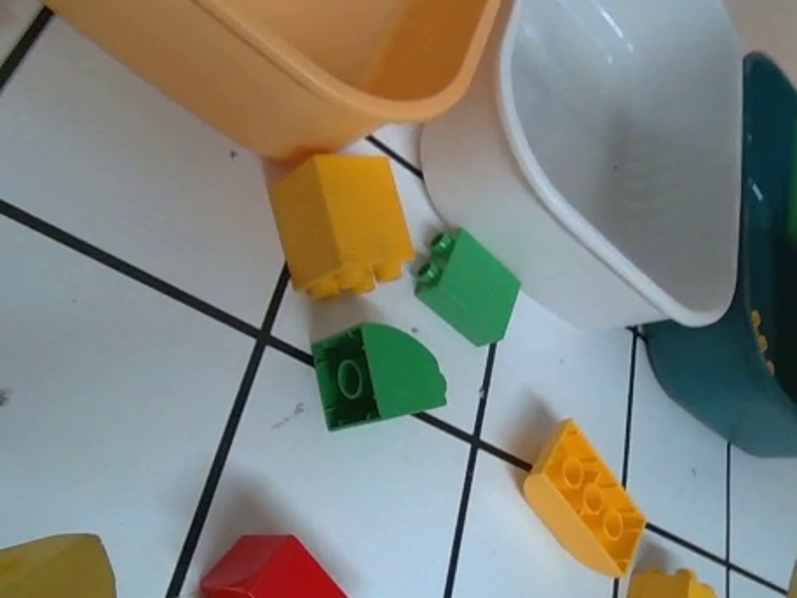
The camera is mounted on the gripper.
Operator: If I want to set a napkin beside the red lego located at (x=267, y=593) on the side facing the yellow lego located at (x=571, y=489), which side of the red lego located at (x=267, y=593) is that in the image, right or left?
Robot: Right
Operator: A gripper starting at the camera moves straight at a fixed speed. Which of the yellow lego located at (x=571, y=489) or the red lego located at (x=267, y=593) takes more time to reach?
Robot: The yellow lego
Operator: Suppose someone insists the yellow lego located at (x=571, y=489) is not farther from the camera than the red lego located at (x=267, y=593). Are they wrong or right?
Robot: Wrong
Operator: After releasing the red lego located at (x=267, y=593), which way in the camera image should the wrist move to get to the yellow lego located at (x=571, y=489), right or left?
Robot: Right
